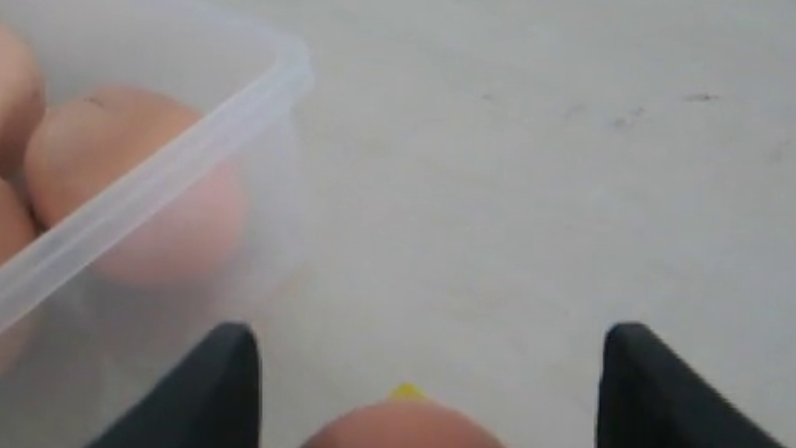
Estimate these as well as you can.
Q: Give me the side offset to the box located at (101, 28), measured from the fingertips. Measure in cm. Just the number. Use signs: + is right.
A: -8.7
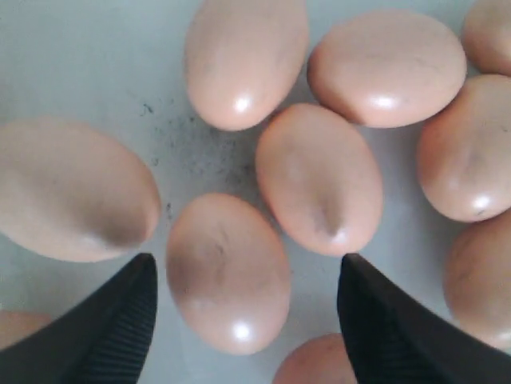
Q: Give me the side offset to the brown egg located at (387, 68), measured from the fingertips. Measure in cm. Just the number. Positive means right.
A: 4.5
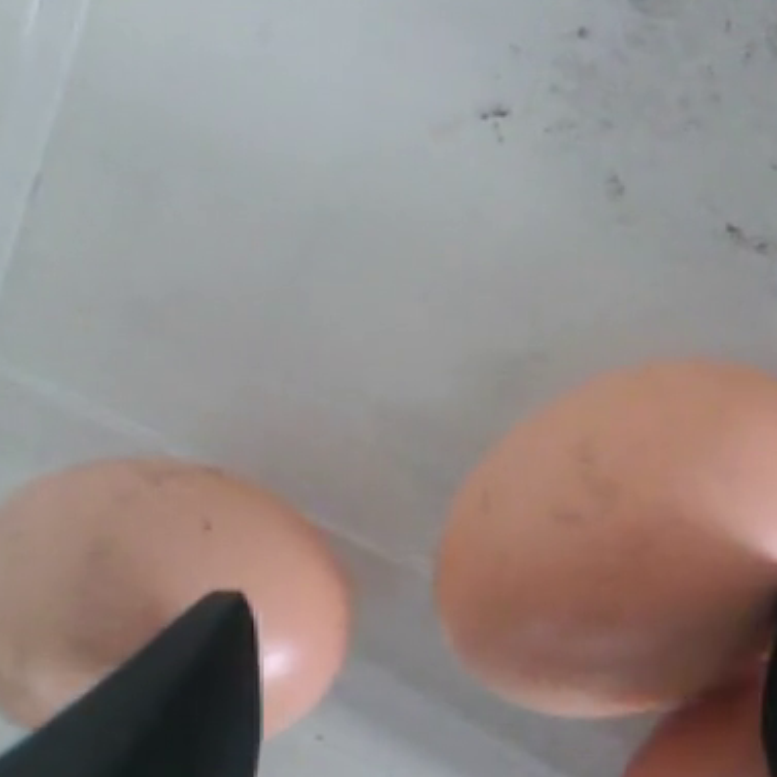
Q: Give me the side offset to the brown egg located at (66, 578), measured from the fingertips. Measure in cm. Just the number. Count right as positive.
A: -5.9
